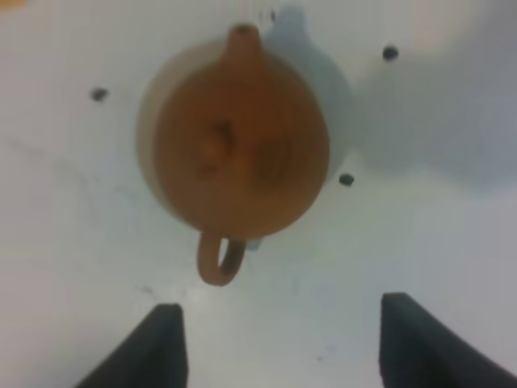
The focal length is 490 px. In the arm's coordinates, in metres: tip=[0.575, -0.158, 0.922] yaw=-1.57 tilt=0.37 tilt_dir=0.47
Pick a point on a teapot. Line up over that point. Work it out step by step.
Teapot: pixel (241, 153)
Spot straight below the gripper: (303, 226)
Error right in the picture ~ -0.024 m
Error up in the picture ~ 0.041 m
Picture right, in the arm's axes = (cos(yaw), sin(yaw)) = (cos(-1.57), sin(-1.57)) = (0.001, -1.000)
Picture up, in the arm's axes = (-sin(yaw), cos(yaw)) = (1.000, 0.001)
Move = error right * picture right + error up * picture up = -0.024 * (0.001, -1.000) + 0.041 * (1.000, 0.001) = (0.041, 0.024) m
Target = tip + move = (0.575, -0.158) + (0.041, 0.024) = (0.616, -0.134) m
Length of the move = sqrt(0.041**2 + 0.024**2) = 0.048 m
Lined up already (within 0.02 m)? 0.048 >= 0.02, so no
